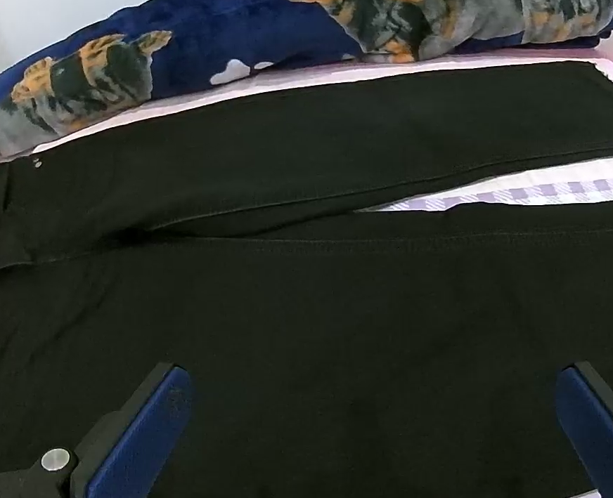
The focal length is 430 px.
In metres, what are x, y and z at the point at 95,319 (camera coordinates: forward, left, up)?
(0.269, 0.145, -0.048)

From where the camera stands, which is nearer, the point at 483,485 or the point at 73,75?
the point at 483,485

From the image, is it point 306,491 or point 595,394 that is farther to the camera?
point 306,491

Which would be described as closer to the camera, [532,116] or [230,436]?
[230,436]

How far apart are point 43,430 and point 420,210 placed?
0.291m

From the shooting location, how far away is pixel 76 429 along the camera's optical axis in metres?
0.216

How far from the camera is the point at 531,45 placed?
0.474 m

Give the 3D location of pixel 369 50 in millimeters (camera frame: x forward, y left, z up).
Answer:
(454, -66, 227)

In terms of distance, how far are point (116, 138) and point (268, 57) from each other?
190 mm

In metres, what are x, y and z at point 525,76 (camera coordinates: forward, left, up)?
(0.408, -0.237, 0.192)

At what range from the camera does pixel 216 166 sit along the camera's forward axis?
14.09 inches

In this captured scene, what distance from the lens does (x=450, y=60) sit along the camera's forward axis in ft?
1.499

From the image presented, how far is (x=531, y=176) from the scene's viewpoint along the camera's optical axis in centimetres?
30.2

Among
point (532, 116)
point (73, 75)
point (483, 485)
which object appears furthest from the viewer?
point (73, 75)

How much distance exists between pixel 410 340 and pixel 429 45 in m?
0.367

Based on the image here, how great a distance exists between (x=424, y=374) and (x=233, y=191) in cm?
19.1

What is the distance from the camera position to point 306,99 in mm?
421

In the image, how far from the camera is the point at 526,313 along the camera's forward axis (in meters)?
0.221

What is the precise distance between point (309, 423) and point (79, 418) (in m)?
0.141

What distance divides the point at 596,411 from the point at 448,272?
0.178 metres

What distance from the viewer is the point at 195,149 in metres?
0.387

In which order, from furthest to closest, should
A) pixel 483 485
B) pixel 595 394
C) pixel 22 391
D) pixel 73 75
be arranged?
1. pixel 73 75
2. pixel 22 391
3. pixel 483 485
4. pixel 595 394

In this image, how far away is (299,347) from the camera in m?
0.234
